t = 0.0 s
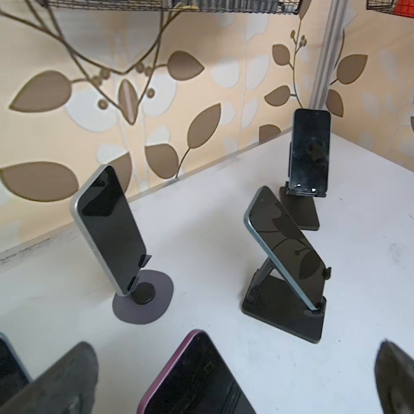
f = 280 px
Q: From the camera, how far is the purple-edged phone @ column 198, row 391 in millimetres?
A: 217 millimetres
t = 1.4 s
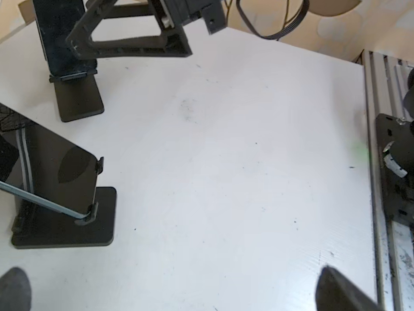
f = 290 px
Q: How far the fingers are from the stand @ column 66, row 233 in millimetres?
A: 285 millimetres
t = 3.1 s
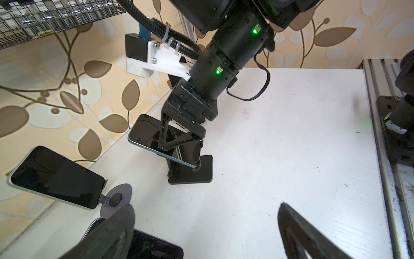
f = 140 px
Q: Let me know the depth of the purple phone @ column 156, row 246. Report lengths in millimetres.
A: 217 millimetres
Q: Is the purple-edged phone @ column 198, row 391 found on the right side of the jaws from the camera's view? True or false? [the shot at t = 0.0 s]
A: false
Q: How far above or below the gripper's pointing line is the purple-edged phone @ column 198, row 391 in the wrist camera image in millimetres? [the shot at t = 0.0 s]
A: down: 134 millimetres
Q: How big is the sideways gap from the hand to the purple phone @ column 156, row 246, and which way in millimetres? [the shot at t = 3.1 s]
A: left: 73 millimetres
